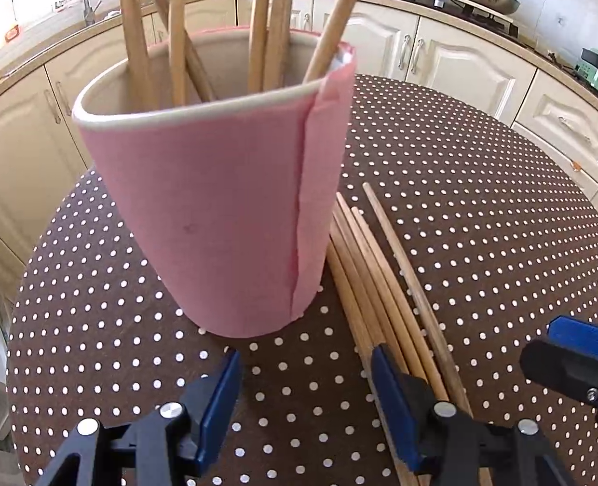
What's the depth to the pink cup @ <217, 206>? About 6.4 centimeters.
What is the distance between point <350, 192> and the pink cup @ <217, 206>, measured point to point? About 13.2 centimeters.
Looking at this photo, would you say point <350, 192> is nearer to the camera than point <403, 42>? (yes/no) Yes.
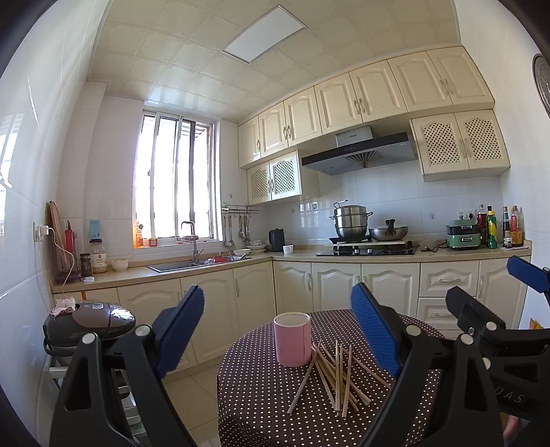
What's the depth to the round table @ <261, 406>? About 26.6 centimeters.
What is the distance between point <204, 152> and the round table @ <261, 406>, measured point to point? About 229.9 centimeters.
Looking at this photo, would you say point <204, 152> is nearer to the camera than point <110, 218>? (yes/no) No.
